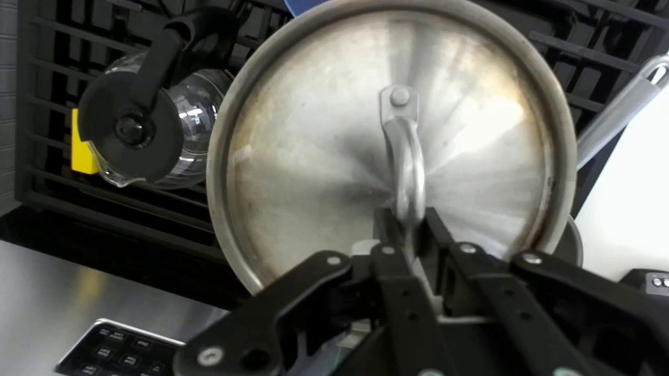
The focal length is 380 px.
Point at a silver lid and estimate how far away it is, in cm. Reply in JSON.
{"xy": [300, 174], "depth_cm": 19.9}
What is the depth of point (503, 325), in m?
0.086
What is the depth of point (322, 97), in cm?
19.4
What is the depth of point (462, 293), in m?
0.113
